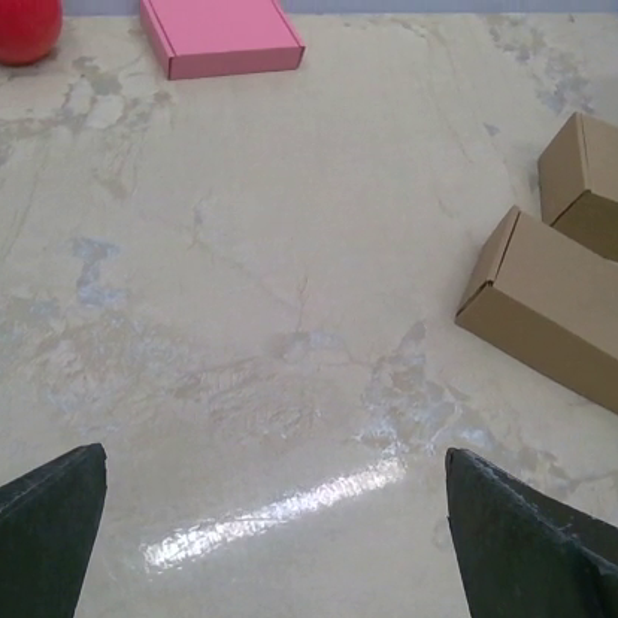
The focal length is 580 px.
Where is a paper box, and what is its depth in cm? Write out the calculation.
Pixel: (200, 38)
Edges: (150, 39), (299, 39)
Apparent size = 299 - 150 = 149 px
Physical size ~ 13.4 cm
Depth = focal length * physical size / apparent size = 580 * 13.4 / 149 = 52.2 cm
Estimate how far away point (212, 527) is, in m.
0.347
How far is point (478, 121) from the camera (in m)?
0.591
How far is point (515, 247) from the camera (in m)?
0.449
